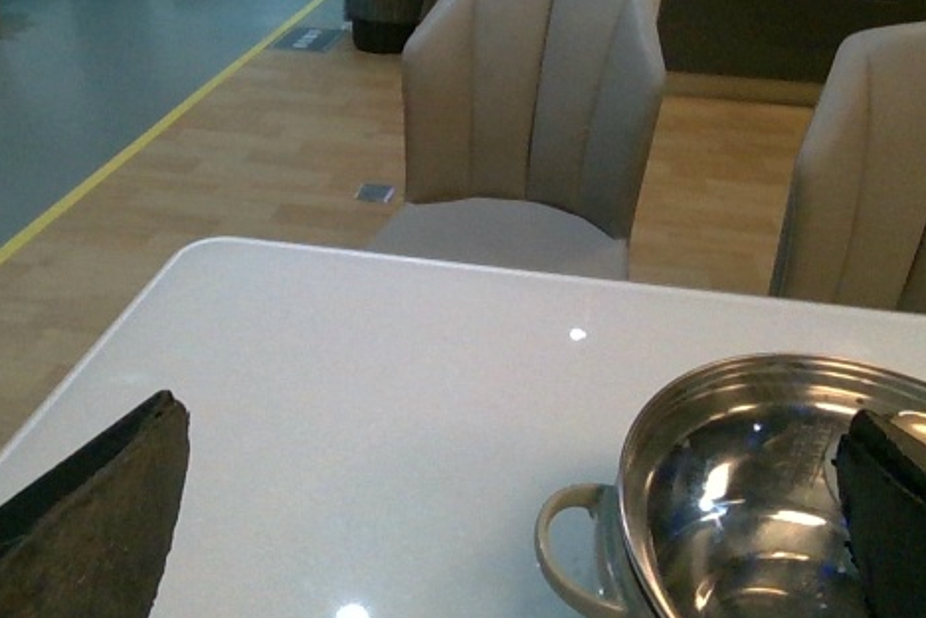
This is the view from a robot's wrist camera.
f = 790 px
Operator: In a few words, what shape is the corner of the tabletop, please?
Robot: Smoothly rounded
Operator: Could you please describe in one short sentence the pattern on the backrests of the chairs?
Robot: The backrests have vertical seams that divide them into panels.
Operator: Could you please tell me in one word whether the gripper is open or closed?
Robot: Open
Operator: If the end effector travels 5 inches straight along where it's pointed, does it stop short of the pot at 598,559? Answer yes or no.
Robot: Yes.
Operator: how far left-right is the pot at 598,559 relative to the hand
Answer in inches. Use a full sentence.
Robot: The off-center distance of the pot at 598,559 from the gripper centerline is 2.6 inches right.
